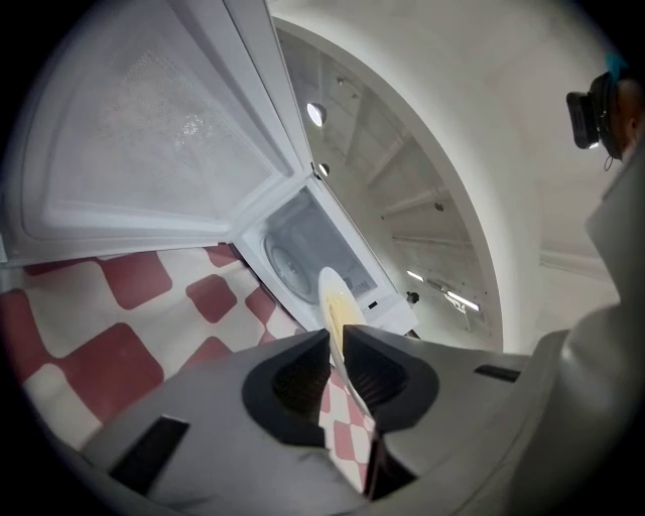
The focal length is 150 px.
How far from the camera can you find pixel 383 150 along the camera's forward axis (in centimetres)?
266.6

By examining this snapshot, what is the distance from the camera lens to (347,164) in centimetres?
406.2

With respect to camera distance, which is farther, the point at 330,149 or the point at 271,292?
the point at 330,149

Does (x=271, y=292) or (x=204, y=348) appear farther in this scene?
(x=271, y=292)

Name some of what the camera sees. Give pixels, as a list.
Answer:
- plate (338, 299)

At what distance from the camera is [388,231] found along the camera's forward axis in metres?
4.479

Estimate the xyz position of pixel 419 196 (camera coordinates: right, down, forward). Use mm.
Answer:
(1746, -1146, 2666)

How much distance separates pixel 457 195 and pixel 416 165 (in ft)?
5.284

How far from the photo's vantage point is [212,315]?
17.7cm

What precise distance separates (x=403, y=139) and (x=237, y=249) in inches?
118.04

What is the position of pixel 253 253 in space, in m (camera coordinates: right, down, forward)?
(-0.166, -0.001, 0.305)

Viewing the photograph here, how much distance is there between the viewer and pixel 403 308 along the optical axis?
31.7cm

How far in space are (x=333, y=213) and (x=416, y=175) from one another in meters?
2.951

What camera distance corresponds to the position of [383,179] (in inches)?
130.42

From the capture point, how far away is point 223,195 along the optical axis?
0.189m

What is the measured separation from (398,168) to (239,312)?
11.174ft

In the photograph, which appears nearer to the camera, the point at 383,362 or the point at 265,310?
the point at 383,362

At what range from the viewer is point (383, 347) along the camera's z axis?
0.231 feet
